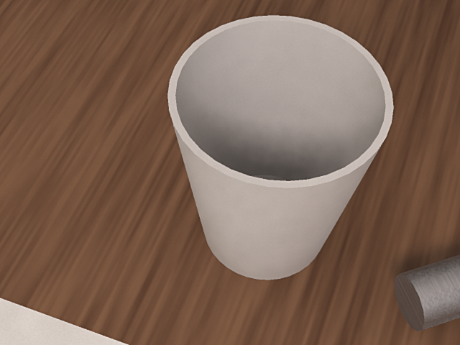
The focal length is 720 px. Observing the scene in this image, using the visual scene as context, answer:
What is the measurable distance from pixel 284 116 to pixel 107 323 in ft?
0.417

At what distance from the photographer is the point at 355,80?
30.1 centimetres

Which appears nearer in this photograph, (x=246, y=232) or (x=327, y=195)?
(x=327, y=195)

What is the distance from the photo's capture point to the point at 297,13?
44.8 centimetres

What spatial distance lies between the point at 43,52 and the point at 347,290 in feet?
0.739

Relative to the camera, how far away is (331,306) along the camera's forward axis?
0.336 m

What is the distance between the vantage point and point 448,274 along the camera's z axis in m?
0.318

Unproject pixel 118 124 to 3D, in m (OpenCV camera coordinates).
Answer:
(-0.061, -0.026, 0.395)

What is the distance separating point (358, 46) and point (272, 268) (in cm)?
10.7

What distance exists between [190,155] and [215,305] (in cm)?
9.6

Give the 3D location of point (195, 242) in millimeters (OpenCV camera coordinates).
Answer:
(-17, 35, 354)

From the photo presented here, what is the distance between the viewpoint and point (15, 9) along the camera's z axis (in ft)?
1.457

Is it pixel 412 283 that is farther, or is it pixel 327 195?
pixel 412 283

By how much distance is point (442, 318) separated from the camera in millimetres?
316

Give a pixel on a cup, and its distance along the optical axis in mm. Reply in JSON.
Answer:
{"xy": [276, 130], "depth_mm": 349}

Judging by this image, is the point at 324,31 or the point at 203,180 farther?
the point at 324,31

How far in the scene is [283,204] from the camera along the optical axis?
0.266m

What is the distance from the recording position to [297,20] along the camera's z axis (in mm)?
301
